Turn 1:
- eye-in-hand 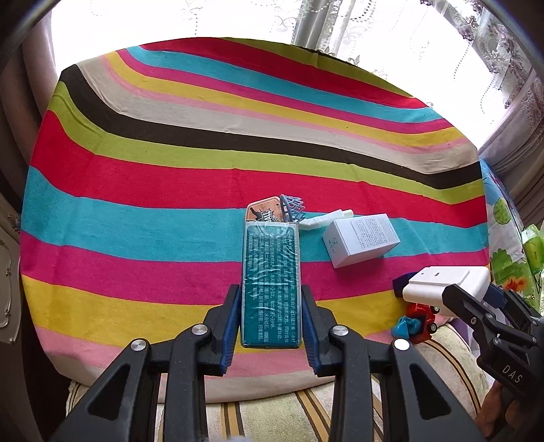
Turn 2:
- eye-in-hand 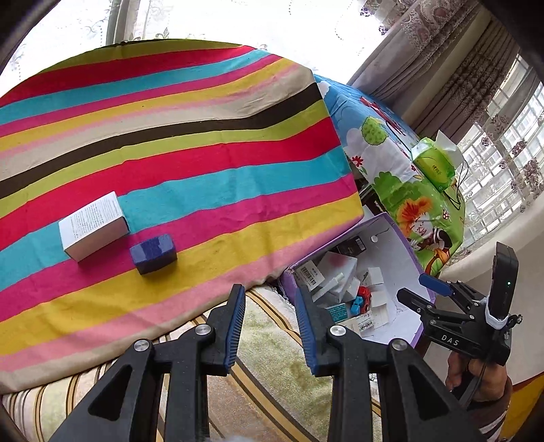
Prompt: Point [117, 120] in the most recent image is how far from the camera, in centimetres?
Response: The depth of point [117, 120] in the most recent image is 29.4 centimetres.

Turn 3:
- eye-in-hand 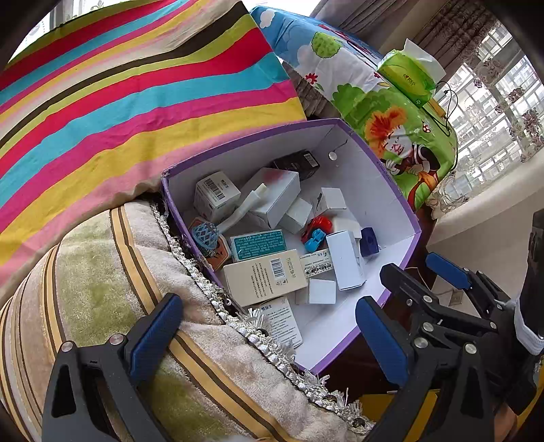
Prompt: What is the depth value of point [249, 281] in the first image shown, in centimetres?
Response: Along the camera's viewing axis, point [249, 281] in the first image shown is 10.3 centimetres out.

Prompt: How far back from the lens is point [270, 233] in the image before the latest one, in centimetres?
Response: Point [270, 233] in the image before the latest one has a depth from the camera of 28.5 centimetres.

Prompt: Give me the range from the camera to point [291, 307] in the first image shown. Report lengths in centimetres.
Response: Point [291, 307] in the first image shown has a depth from the camera of 9.8 centimetres.

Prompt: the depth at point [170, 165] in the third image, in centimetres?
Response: Measured from the camera, point [170, 165] in the third image is 18.9 centimetres away.

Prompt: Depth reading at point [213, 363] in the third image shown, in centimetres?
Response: The estimated depth of point [213, 363] in the third image shown from the camera is 8.1 centimetres.

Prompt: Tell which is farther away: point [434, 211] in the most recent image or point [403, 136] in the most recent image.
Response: Between point [434, 211] in the most recent image and point [403, 136] in the most recent image, the one lying at greater depth is point [434, 211] in the most recent image.

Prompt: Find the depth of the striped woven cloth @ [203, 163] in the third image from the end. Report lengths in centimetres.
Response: The picture puts the striped woven cloth @ [203, 163] in the third image from the end at a depth of 26.1 centimetres.

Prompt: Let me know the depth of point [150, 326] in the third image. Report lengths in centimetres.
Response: In camera coordinates, point [150, 326] in the third image has a depth of 7.3 centimetres.

